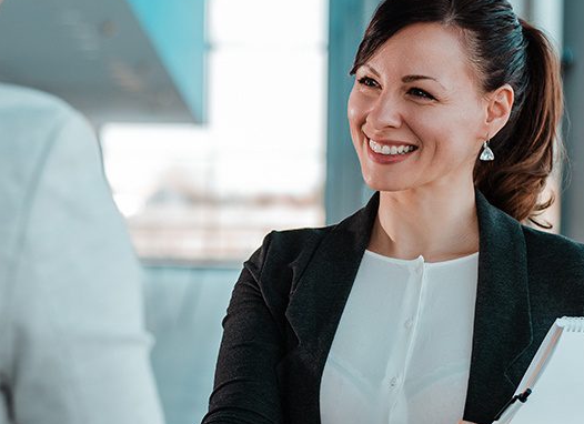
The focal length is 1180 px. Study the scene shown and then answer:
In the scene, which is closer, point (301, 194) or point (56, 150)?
point (56, 150)

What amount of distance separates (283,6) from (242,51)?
1.18 meters

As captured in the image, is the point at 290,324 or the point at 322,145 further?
the point at 322,145

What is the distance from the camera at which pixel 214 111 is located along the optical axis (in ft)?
78.5

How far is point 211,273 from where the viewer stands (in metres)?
25.4

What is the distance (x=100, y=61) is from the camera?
13.5 m

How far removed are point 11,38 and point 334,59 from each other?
8214mm

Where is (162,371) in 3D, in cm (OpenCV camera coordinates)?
(-109, 134, 983)

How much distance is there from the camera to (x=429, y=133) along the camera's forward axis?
177cm

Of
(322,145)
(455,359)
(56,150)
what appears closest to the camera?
(56,150)

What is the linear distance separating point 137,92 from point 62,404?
17.1m

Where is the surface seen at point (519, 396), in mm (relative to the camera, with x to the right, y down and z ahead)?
(282, 231, 1493)

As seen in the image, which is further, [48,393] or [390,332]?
[390,332]

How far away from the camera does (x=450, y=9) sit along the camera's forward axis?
1.78m

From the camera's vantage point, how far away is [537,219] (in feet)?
6.71

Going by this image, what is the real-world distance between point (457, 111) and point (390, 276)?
0.27 m

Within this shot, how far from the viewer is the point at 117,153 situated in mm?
26053

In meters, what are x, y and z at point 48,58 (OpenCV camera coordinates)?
(-2.78, -1.76, 13.31)

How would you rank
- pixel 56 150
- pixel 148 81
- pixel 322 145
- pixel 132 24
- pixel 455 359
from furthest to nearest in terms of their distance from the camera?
1. pixel 322 145
2. pixel 148 81
3. pixel 132 24
4. pixel 455 359
5. pixel 56 150

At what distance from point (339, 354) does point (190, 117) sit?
19955 millimetres

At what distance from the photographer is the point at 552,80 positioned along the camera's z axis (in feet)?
6.41

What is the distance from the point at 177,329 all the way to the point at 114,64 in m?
3.22

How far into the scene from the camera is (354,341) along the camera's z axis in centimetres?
172
